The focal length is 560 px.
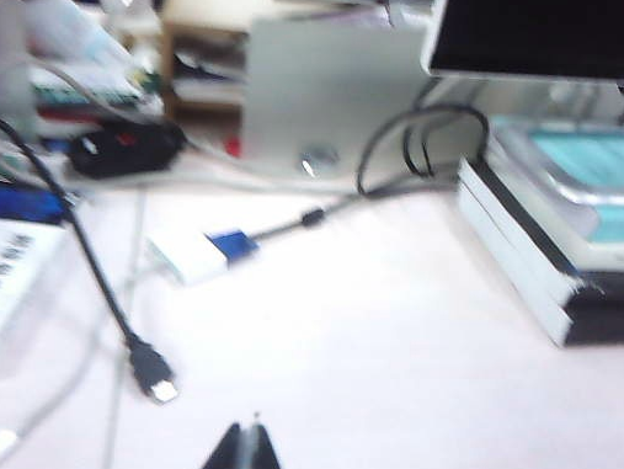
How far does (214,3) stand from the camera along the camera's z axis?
0.662m

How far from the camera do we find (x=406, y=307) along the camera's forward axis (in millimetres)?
456

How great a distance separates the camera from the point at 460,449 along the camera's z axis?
1.158ft

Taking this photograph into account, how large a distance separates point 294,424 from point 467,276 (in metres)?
0.226

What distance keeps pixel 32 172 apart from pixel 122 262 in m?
0.151

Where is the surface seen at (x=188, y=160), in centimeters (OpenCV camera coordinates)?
(-13.5, -8.1, 60.7)

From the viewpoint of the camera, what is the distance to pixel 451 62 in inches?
15.51

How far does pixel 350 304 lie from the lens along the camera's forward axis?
0.450m

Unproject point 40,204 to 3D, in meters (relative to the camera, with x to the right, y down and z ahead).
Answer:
(-0.228, -0.025, 0.467)

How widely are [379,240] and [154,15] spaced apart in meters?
0.534

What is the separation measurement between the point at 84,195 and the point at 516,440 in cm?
39.8

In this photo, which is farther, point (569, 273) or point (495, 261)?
point (495, 261)

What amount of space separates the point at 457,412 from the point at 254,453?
1.043 ft

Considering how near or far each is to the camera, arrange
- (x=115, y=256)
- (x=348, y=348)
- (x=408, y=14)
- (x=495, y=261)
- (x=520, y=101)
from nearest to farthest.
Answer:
1. (x=348, y=348)
2. (x=115, y=256)
3. (x=495, y=261)
4. (x=520, y=101)
5. (x=408, y=14)

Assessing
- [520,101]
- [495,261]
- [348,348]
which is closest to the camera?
[348,348]

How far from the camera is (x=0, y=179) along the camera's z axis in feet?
1.639

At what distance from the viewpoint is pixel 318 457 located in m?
0.335

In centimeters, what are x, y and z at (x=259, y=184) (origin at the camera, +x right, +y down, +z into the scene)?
(-5.6, -5.3, 58.6)

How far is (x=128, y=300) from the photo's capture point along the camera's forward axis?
0.421m

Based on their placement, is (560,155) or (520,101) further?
(520,101)

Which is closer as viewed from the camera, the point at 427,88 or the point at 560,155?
the point at 560,155

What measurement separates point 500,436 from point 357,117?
35.5cm

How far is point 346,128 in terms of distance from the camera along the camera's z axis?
1.990 feet
